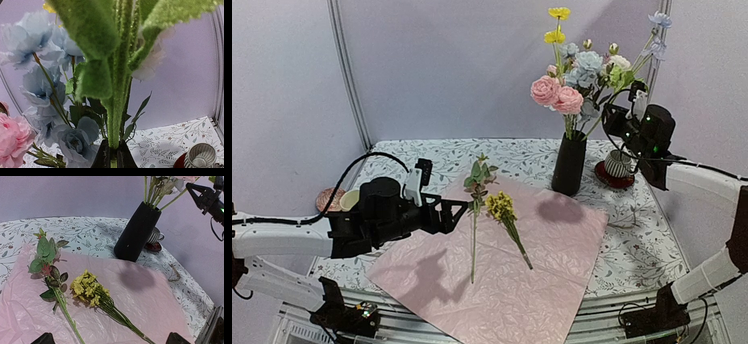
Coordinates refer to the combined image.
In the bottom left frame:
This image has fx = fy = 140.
(1) For a straight-on approach to the black vase at pixel (136, 233), what lateral and vertical repositioning does the gripper need first? No need to be exact. Answer in a sentence.
Solution: The alignment correction needed for the black vase at pixel (136, 233) in the gripper frame is 3 inches right and 1 inch up.
(2) State whether the leafy stem at pixel (52, 273) appears left or right of the gripper. Answer in a sentence.
Solution: To reach the leafy stem at pixel (52, 273), the hand has to go left.
(3) What's the along-axis gap between the gripper tips and the leafy stem at pixel (52, 273)? No need to be exact. Answer in a sentence.
Solution: The approach depth from the fingertips to the leafy stem at pixel (52, 273) is about 8 inches.
(4) In this picture, how far from the camera is the black vase at pixel (136, 233)? No need to be exact. Answer in a sentence.
Solution: The black vase at pixel (136, 233) appears at a camera distance of 17 inches.
